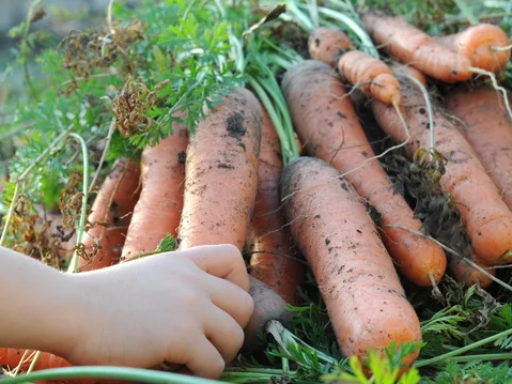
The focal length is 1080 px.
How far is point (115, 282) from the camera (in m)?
0.474
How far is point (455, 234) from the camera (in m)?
0.548
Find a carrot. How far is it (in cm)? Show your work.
Pixel: (353, 156)
Edge pixels: (295, 66), (434, 280)
Apparent span = sqrt((434 - 295)^2 + (280 - 66)^2) = 255 px
Actual span: about 14.5 cm
Depth = focal length * actual span / apparent span = 1080 * 14.5 / 255 = 61.4 cm
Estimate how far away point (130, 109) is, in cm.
55.7
